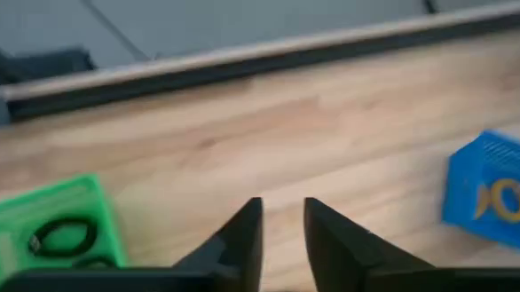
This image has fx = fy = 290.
Question: Project the fingertip-to-green basket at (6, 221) vector onto the approach axis: how long is it (cm)?
Answer: 12.0 cm or so.

Question: The green basket: how far above or below the gripper axis, as the wrist camera sees it (cm)?
Answer: Go 7.9 cm down.

Question: Sideways distance, fingertips to the green basket (cm)?
Answer: Just about 23.2 cm to the left.

